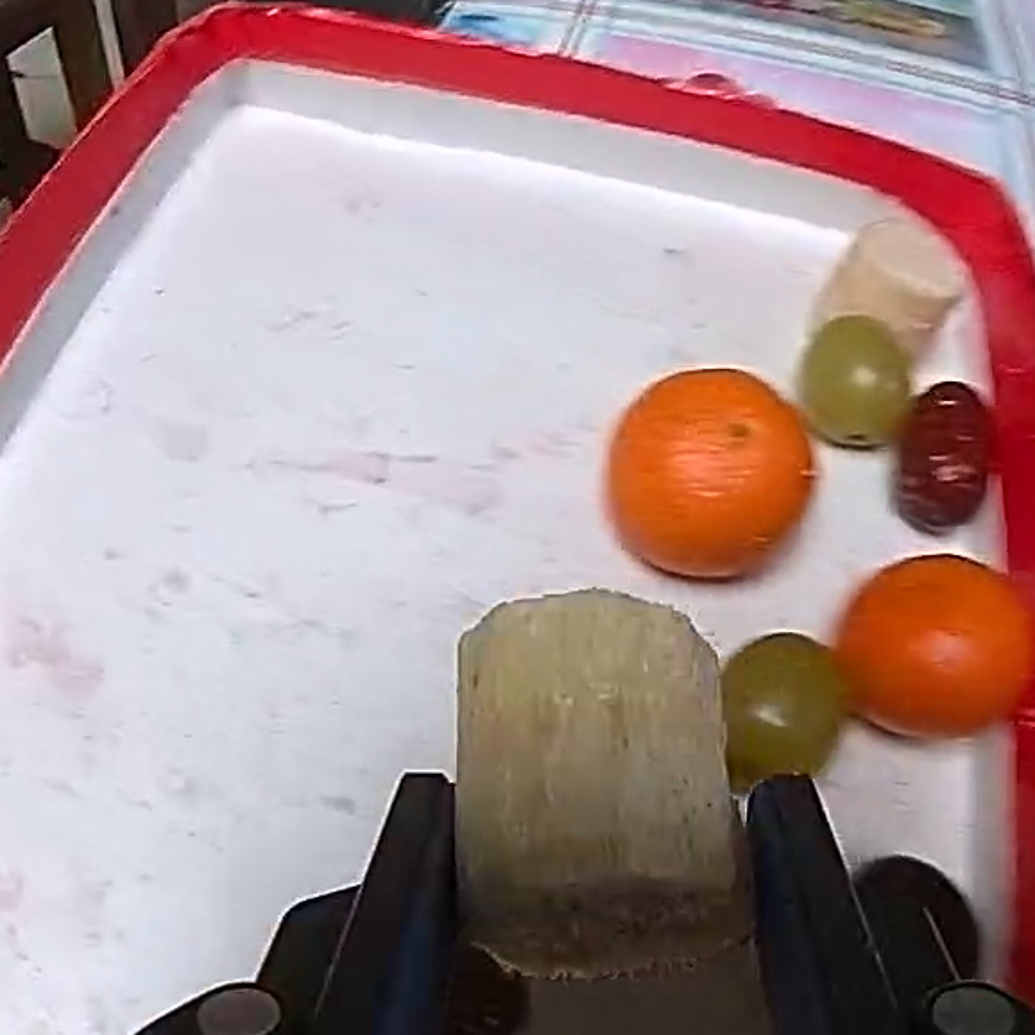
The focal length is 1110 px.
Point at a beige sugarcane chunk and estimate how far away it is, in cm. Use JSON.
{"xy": [588, 763], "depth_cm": 11.1}
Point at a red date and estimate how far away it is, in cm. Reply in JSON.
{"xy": [946, 453], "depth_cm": 20.7}
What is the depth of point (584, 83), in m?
0.25
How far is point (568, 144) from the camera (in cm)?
25.9
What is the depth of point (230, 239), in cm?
23.6
